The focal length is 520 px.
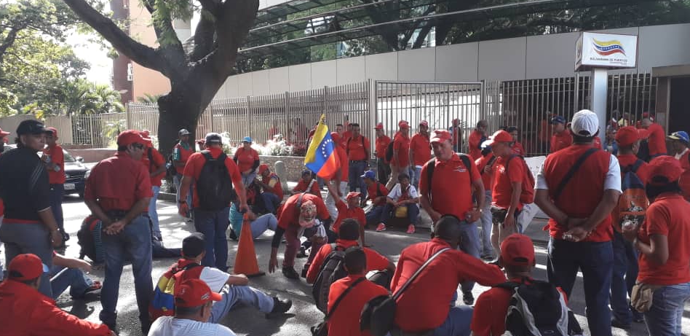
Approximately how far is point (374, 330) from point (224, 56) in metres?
11.7

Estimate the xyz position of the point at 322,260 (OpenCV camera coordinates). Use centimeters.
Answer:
(-20, 83, 467)

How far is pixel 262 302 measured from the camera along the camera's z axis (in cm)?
496

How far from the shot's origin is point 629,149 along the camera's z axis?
492 centimetres

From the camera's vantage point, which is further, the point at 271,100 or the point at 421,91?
the point at 271,100

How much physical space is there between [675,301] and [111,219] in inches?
180

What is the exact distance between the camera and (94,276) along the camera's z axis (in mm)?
6803

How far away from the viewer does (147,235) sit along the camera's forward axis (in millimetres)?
5062

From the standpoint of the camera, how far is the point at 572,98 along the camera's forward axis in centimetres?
1525

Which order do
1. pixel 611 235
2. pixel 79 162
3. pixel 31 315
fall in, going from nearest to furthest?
1. pixel 31 315
2. pixel 611 235
3. pixel 79 162

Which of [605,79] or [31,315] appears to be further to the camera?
[605,79]

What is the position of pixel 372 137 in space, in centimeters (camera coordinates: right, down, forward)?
(82, -91, 1547)

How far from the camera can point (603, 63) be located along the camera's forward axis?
10803 mm

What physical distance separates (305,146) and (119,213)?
39.8 feet

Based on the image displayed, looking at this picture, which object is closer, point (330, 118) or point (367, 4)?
point (330, 118)

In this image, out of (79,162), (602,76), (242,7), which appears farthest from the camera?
(79,162)

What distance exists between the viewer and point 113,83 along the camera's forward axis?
57994mm

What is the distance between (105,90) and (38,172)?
3664cm

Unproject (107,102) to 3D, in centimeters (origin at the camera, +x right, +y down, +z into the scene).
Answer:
(-1708, -471, 3776)

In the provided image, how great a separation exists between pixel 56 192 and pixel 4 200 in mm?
3934

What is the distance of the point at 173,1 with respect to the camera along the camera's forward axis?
13916 mm

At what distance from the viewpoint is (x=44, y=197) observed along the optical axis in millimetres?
4742

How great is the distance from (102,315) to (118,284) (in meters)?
0.33
